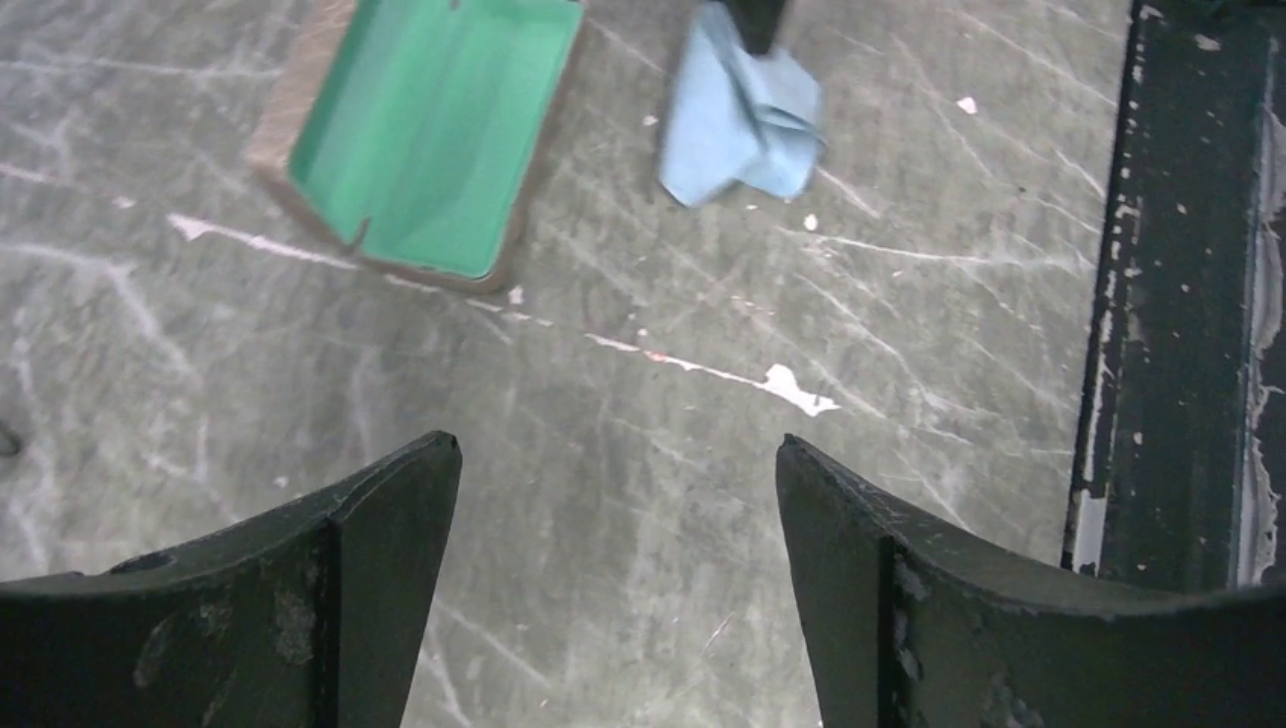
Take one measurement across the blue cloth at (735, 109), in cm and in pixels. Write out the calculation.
Real size ≈ 6.8 cm
Edge pixels: (671, 97), (817, 125)
Size in pixels = √((817 − 671)² + (125 − 97)²) = 149 px
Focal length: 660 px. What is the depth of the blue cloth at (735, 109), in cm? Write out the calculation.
Depth = focal length × real size ÷ size in pixels = 660 × 6.8 ÷ 149 = 30.1 cm
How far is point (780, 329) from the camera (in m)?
0.296
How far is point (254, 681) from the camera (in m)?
0.071
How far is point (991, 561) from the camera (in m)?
0.079
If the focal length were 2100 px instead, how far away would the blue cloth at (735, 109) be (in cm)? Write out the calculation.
Depth = focal length × real size ÷ size in pixels = 2100 × 6.8 ÷ 149 = 95.8 cm
